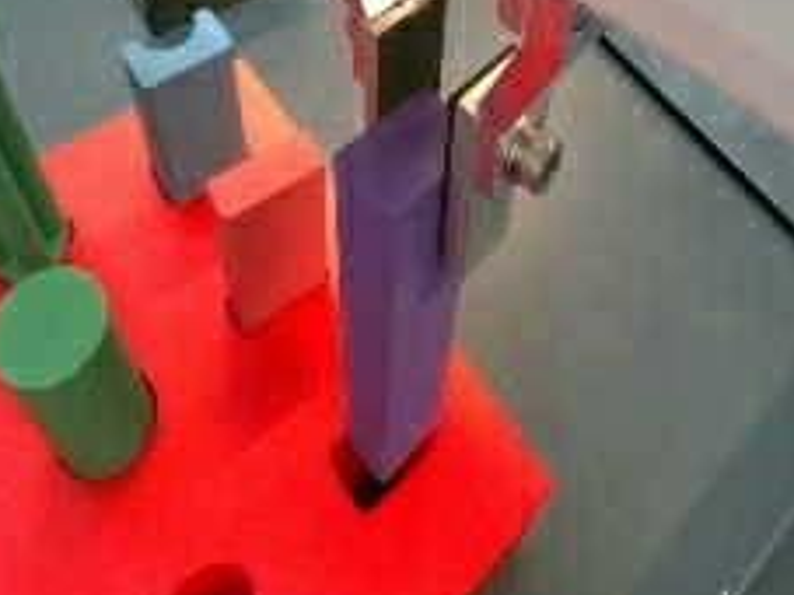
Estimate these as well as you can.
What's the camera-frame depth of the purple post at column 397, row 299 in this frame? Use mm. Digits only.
143
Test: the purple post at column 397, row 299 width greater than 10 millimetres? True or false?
True
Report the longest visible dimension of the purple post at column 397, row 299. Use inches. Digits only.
3.8
